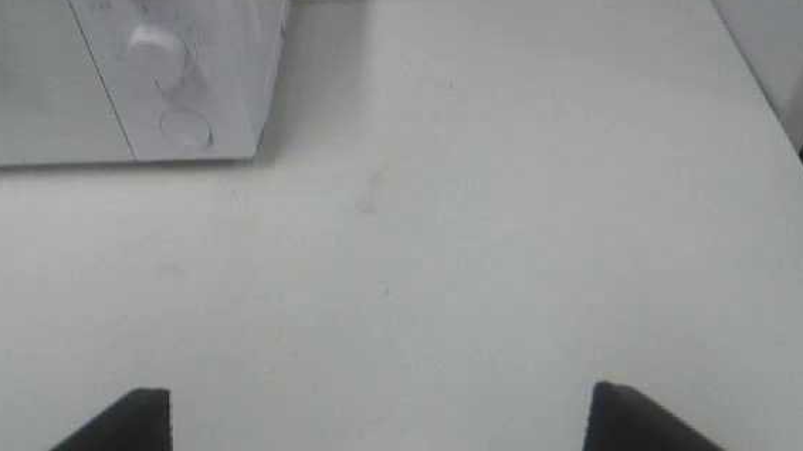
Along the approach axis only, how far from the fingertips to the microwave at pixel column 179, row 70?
36.7 centimetres
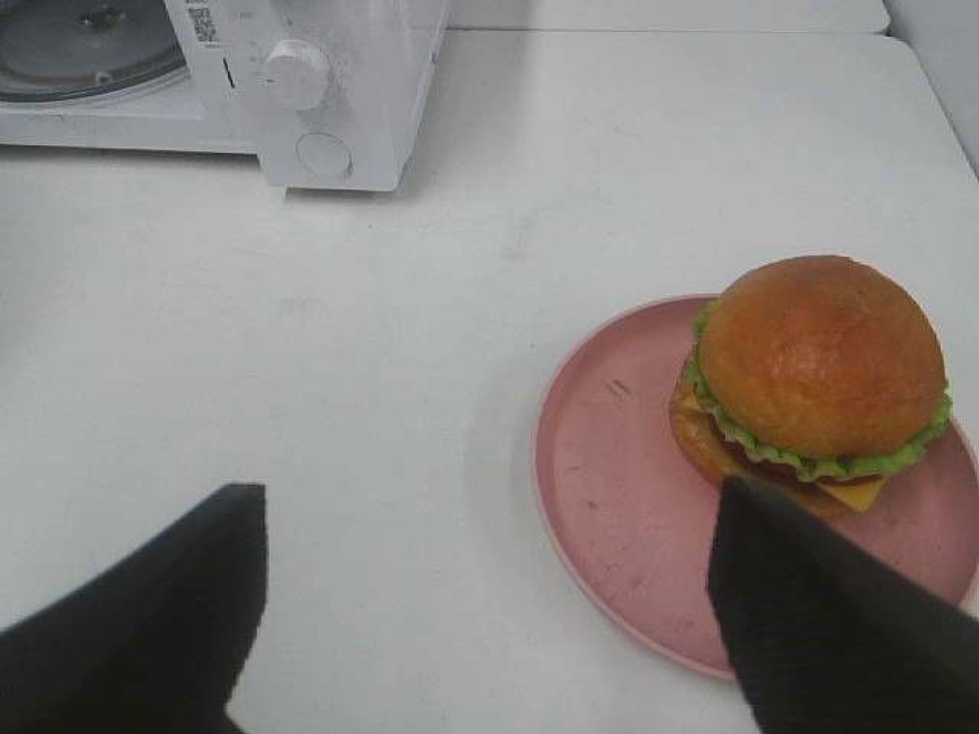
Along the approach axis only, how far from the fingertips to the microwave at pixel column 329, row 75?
37.4 centimetres
